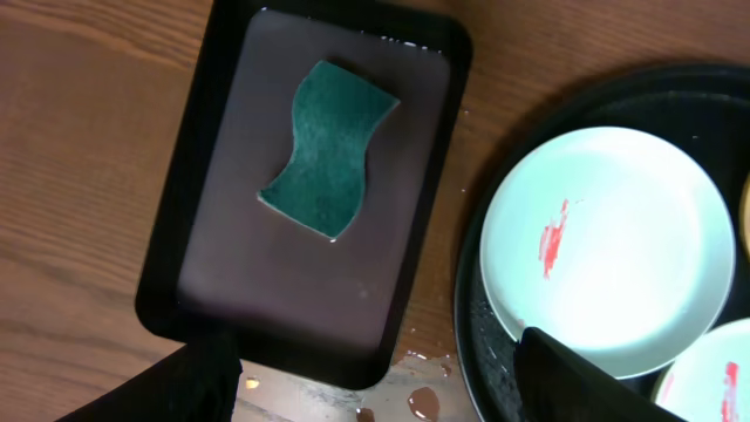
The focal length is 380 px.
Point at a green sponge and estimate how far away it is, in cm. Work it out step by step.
Location: (342, 106)
Opposite edges: (301, 223), (355, 75)
Size in pixels = sqrt((355 - 301)^2 + (223 - 75)^2) = 158 px
True size ≈ 11.3 cm
Distance = focal length * true size / size in pixels = 380 * 11.3 / 158 = 27.2 cm
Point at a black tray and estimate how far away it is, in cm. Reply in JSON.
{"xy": [683, 103], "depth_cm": 29.4}
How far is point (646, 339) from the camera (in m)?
0.289
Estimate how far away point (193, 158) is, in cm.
28.6
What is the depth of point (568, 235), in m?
0.295
